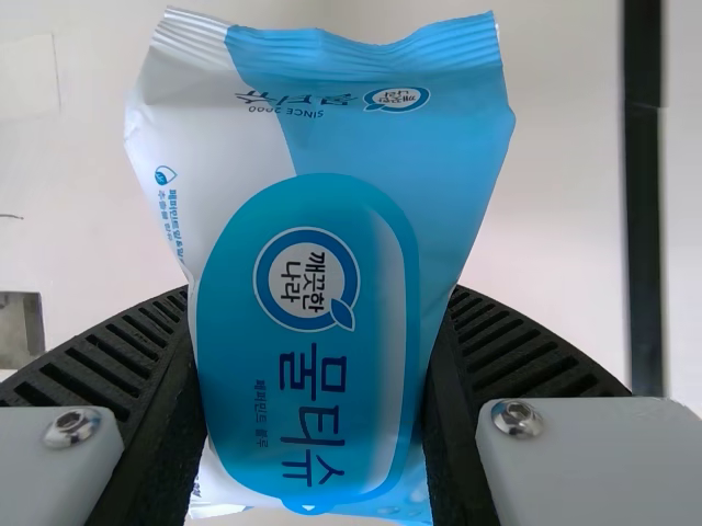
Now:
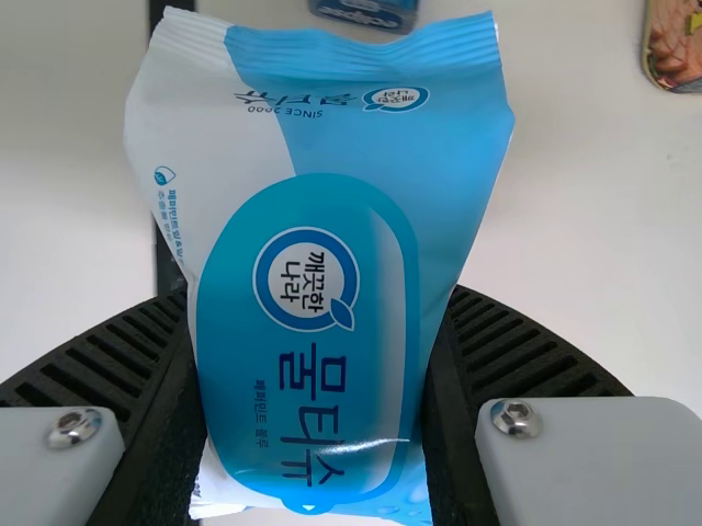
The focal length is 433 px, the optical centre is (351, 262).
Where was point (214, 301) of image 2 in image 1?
moved
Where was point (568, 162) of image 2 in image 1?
out of view
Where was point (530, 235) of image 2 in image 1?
out of view
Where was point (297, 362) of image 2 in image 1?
moved
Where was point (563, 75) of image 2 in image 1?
out of view
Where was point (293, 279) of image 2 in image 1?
moved
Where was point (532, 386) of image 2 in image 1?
on the gripper
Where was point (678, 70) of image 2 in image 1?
out of view
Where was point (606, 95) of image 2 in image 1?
out of view
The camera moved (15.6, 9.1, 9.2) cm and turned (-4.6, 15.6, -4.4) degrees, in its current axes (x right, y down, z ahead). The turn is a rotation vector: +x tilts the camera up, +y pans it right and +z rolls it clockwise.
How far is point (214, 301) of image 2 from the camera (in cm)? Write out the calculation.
In image 1: it moved, so can't triangulate
Depth ~ 8.1 cm
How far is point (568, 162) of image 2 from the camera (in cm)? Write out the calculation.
In image 1: out of view, so can't triangulate
Depth ~ 17.7 cm
